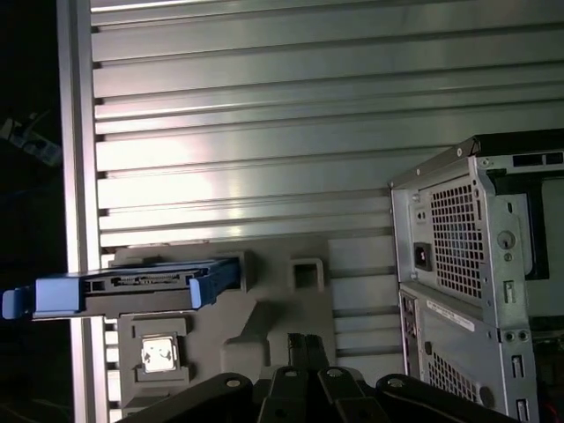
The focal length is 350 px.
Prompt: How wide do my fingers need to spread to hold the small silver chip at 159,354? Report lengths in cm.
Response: 3.4

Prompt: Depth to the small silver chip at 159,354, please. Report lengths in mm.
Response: 336

